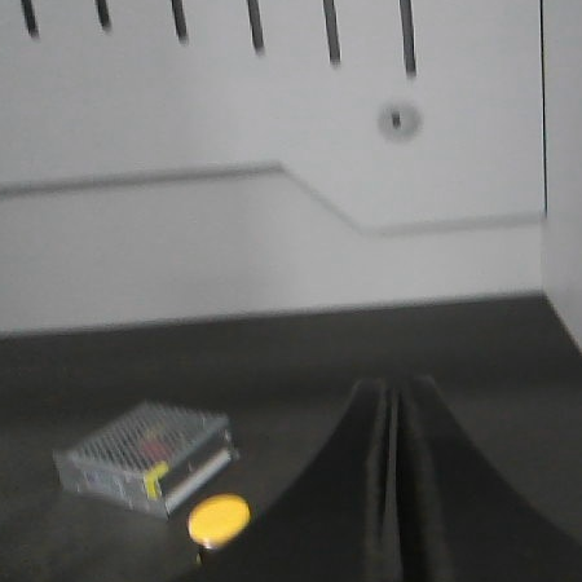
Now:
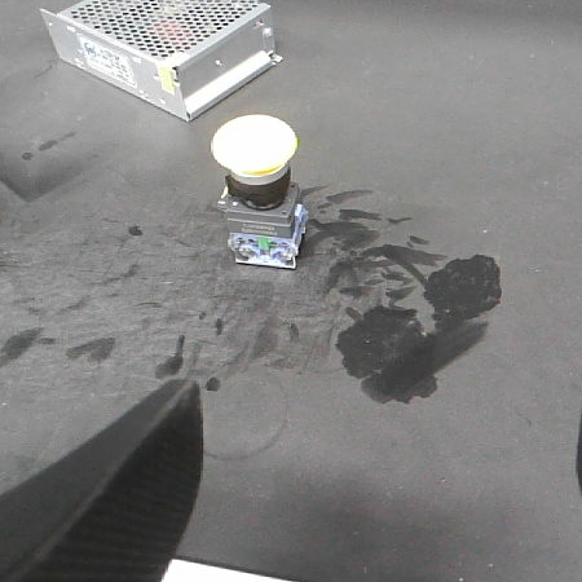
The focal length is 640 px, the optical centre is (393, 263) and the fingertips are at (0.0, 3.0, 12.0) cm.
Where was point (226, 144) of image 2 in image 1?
[200, 524]
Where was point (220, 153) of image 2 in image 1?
[195, 534]
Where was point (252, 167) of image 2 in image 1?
[217, 538]
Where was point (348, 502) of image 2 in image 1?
out of view
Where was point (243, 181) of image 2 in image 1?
[211, 552]
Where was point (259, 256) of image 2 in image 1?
out of view
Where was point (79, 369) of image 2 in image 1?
out of view
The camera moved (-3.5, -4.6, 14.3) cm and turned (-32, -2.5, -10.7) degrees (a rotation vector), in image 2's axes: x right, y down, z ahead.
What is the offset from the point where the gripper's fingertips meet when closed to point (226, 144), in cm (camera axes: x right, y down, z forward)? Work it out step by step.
Match in image 1: (200, 524)
Lens distortion: small, but the point shifts too little to triangulate reliably
Depth by eye ≈ 29.7 cm
Right of the camera = (x - centre x) · depth / focal length = (226 - 393) · 29.7 / 640 = -7.7 cm
Down from the camera = (y - centre y) · depth / focal length = (144 - 263) · 29.7 / 640 = -5.5 cm
Offset = (right, down, depth) - fingertips = (-7.7, -5.5, 29.7) - (0.0, 3.0, 12.0) = (-7.7, -8.5, 17.7) cm
Between the fingers? no
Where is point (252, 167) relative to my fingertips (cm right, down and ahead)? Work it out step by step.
Match in image 1: (217, 538)
Lens distortion: small, but the point shifts too little to triangulate reliably
Depth by eye ≈ 29.1 cm
Right of the camera = (x - centre x) · depth / focal length = (252 - 393) · 29.1 / 640 = -6.4 cm
Down from the camera = (y - centre y) · depth / focal length = (167 - 263) · 29.1 / 640 = -4.4 cm
Offset = (right, down, depth) - fingertips = (-6.4, -4.4, 29.1) - (0.0, 3.0, 12.0) = (-6.4, -7.4, 17.1) cm
Between the fingers? no
